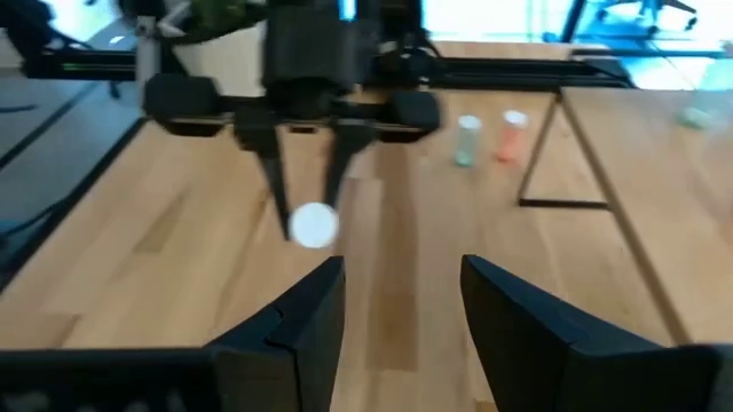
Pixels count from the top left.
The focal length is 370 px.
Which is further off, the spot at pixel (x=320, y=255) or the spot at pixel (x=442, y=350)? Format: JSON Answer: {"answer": "spot at pixel (x=320, y=255)"}
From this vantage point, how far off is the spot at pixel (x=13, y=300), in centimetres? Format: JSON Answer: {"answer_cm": 34.8}
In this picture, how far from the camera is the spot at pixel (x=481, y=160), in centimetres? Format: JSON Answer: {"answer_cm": 48.6}
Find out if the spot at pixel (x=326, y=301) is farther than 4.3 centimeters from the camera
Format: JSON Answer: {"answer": true}
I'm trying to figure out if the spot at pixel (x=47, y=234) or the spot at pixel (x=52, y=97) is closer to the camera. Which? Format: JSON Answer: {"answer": "spot at pixel (x=47, y=234)"}
